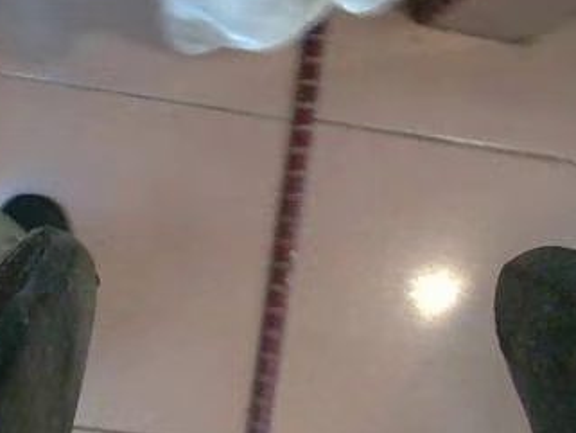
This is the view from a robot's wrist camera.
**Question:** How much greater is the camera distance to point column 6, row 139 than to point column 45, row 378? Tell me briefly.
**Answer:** Approximately 541 mm.

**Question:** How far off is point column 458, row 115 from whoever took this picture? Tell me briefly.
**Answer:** Depth: 670 mm.

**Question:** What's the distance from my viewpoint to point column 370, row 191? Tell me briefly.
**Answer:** Somewhere near 661 mm.

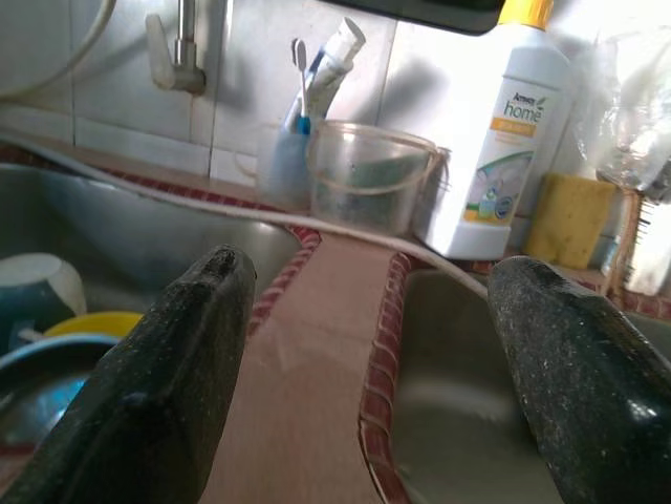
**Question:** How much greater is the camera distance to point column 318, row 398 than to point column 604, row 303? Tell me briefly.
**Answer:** Approximately 119 mm.

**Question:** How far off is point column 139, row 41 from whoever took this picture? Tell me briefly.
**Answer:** Depth: 485 mm.

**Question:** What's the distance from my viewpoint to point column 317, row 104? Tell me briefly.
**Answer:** Somewhere near 412 mm.

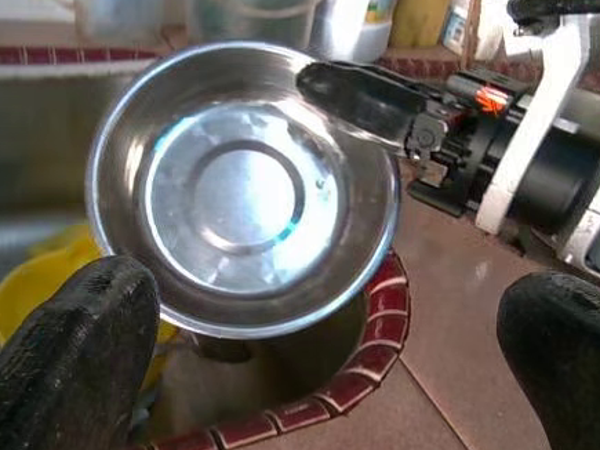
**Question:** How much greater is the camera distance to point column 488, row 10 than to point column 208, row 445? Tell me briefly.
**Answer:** Approximately 405 mm.

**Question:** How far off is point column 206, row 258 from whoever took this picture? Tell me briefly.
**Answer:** Depth: 279 mm.

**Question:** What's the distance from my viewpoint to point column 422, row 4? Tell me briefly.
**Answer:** Somewhere near 568 mm.

